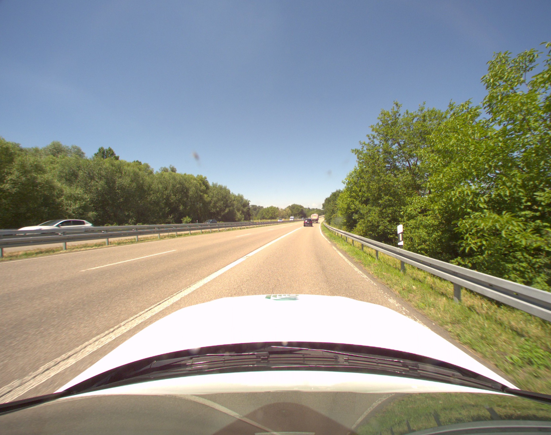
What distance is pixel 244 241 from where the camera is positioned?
13.4 meters

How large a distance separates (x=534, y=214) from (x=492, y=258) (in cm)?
227

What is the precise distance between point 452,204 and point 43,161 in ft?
110

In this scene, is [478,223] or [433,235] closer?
[478,223]

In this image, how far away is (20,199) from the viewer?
2038cm

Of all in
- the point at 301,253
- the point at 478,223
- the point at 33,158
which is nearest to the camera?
the point at 478,223

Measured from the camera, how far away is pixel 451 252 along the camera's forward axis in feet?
18.5

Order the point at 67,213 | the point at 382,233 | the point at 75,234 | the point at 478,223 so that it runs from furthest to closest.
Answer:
1. the point at 67,213
2. the point at 382,233
3. the point at 75,234
4. the point at 478,223

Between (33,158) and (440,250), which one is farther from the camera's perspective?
(33,158)

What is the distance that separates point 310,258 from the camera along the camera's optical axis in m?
7.92

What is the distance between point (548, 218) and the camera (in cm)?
450

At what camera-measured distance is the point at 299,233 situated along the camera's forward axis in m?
22.0

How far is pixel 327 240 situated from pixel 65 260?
43.9 feet

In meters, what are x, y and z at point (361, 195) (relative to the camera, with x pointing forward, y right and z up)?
(18.04, 7.18, 1.77)

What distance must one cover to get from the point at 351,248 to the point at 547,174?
249 inches

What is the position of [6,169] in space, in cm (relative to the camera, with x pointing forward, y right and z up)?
(1931, -2554, 436)

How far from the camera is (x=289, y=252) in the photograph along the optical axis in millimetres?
9185

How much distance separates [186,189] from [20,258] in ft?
137

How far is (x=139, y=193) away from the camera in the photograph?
1368 inches

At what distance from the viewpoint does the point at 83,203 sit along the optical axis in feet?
83.2

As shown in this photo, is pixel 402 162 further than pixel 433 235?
Yes

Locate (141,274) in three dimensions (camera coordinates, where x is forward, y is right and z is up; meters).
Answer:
(5.46, -3.66, -1.52)

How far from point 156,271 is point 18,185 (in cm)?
2430
